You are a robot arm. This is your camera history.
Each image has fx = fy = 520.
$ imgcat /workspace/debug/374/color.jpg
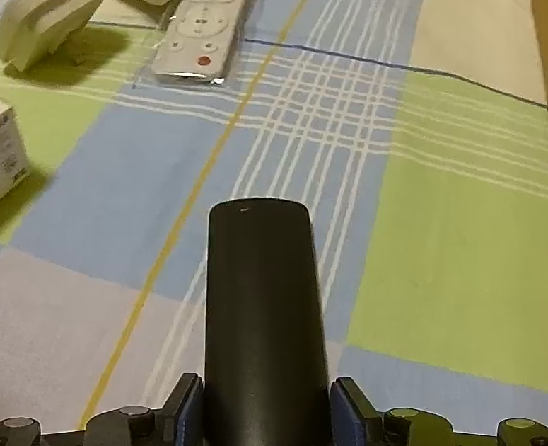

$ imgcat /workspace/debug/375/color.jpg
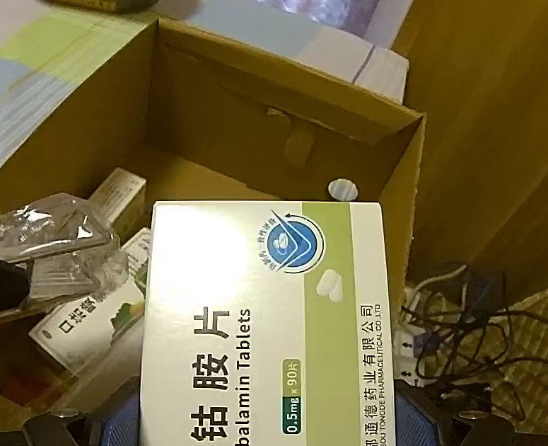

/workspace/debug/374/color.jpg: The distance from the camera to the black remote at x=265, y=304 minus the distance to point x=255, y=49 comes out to -13.7 centimeters.
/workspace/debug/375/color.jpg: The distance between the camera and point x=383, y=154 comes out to 39.5 centimeters.
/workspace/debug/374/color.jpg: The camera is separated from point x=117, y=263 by 20.1 centimeters.
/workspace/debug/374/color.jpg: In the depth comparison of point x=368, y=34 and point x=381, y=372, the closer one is point x=381, y=372.
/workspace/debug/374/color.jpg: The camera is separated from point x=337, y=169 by 23.3 centimeters.
